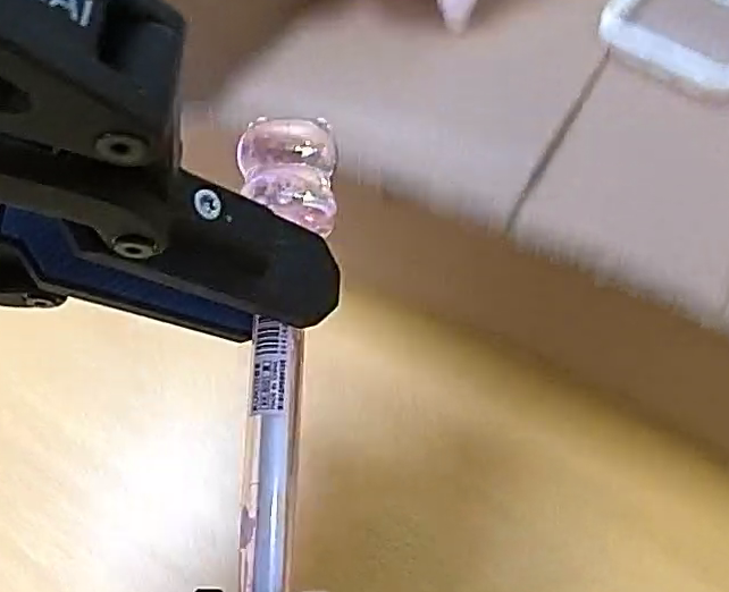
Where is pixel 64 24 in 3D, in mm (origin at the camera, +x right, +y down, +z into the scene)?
(-32, -32, 69)

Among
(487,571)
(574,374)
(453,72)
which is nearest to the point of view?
(487,571)

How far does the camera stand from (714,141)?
0.933ft

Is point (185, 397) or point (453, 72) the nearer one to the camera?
point (185, 397)

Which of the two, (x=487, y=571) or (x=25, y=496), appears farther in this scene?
(x=25, y=496)

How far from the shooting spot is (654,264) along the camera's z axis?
0.252 m

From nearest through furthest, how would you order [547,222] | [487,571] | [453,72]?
[487,571] < [547,222] < [453,72]

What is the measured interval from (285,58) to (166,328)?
16.7 centimetres

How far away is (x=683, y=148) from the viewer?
0.930 ft

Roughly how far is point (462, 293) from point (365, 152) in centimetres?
10.2

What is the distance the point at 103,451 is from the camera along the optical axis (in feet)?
0.813

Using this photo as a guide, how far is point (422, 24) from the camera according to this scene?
356 mm

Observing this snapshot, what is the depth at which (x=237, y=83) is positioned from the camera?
35.2cm

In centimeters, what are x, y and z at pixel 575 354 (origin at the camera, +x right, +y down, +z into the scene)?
(6.9, 1.7, 22.0)

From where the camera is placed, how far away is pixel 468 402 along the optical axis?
9.35 inches

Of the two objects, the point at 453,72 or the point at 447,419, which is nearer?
the point at 447,419

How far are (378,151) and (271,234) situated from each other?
0.187 m

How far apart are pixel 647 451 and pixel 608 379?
1.11 inches

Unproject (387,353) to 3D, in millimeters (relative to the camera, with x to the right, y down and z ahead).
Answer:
(8, 21, 253)

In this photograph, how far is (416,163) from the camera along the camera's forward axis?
0.296 metres

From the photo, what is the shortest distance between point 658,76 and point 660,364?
187mm

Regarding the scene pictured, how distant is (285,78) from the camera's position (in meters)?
0.346
